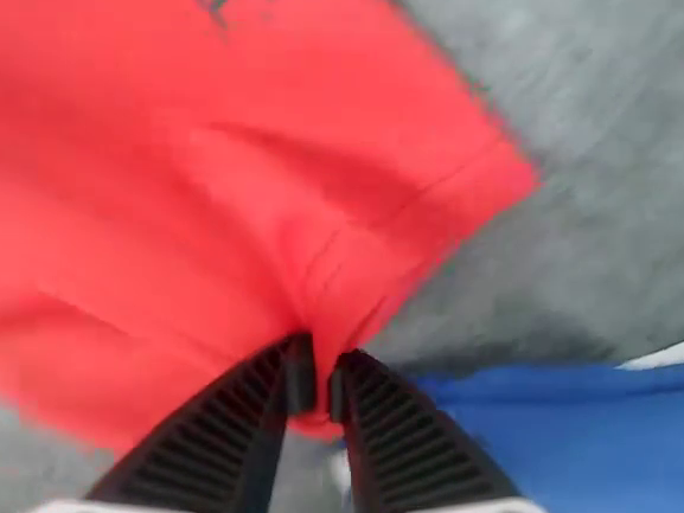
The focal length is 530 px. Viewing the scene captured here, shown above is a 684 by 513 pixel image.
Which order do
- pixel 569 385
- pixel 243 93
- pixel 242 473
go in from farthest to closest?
pixel 569 385 > pixel 243 93 > pixel 242 473

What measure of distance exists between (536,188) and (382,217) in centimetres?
5.3

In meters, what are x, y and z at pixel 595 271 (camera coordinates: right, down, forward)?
(0.084, 0.005, 0.175)

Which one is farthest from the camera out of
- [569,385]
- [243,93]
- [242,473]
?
[569,385]

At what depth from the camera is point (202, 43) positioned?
0.14m

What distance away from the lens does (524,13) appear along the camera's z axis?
14.8 cm

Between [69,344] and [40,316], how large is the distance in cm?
1.1

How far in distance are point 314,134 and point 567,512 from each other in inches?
5.25

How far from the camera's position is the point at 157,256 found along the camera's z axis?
150mm

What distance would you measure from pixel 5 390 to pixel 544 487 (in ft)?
0.53

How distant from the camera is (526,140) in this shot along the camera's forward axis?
15.9cm

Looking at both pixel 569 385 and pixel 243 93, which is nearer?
pixel 243 93

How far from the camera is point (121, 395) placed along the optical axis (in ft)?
0.52

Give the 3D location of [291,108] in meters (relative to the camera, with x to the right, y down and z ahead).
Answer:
(-0.013, -0.039, 0.141)

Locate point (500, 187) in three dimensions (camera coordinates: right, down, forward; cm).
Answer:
(4.5, -2.0, 15.2)

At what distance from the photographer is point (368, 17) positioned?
135mm

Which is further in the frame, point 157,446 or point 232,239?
point 232,239

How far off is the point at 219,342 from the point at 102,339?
0.03m

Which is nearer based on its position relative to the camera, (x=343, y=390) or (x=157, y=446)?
(x=157, y=446)

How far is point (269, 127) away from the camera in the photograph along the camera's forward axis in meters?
0.14

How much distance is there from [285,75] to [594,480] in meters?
0.15

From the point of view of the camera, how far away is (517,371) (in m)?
0.17

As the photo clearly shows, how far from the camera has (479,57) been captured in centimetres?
15.0
